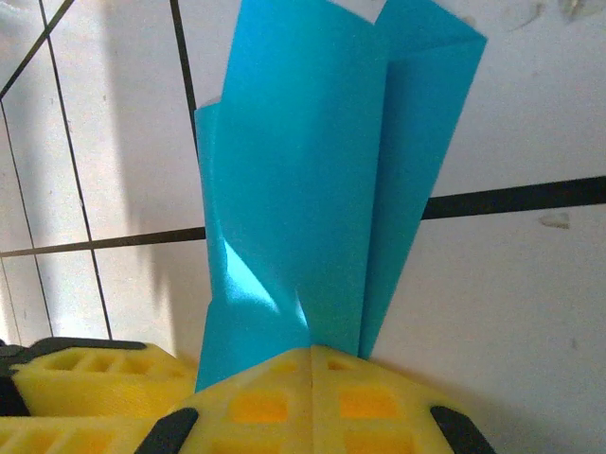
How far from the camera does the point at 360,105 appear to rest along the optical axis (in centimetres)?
7.2

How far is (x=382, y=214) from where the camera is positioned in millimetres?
76

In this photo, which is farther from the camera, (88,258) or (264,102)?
(88,258)

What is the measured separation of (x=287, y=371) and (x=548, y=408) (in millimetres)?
47

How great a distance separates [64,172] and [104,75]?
6.8 cm

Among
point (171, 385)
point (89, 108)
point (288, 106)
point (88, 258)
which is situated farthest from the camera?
point (88, 258)

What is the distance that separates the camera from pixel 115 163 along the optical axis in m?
0.147

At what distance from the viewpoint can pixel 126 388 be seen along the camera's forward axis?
0.114 m

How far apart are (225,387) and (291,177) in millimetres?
47

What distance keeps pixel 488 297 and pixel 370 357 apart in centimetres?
3.0

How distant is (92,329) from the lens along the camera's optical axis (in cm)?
19.8

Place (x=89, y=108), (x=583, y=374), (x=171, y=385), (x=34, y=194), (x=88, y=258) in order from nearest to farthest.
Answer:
(x=583, y=374), (x=171, y=385), (x=89, y=108), (x=88, y=258), (x=34, y=194)

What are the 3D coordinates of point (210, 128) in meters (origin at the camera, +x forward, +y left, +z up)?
(0.102, 0.025, 0.028)

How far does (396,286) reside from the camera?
0.077m

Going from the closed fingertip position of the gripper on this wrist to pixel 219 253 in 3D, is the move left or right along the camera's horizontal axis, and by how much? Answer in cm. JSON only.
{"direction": "left", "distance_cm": 2.7}

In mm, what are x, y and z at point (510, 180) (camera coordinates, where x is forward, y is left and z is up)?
(60, -34, 8)

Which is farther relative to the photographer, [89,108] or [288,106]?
[89,108]

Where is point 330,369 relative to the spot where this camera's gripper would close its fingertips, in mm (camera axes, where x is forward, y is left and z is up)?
(-14, -4, 5)

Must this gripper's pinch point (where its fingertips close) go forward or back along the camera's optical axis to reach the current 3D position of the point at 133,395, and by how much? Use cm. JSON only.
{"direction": "forward", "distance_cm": 2.1}

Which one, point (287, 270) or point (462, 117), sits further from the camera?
point (287, 270)

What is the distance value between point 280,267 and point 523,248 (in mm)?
54

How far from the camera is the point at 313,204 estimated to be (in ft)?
0.274

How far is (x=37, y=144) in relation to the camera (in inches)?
8.06

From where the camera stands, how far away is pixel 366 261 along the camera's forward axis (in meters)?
0.080

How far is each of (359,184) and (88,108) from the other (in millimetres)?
135

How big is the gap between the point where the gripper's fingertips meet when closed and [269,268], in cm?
2.7

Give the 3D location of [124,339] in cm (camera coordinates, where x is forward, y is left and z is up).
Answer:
(17.2, 8.2, -5.0)
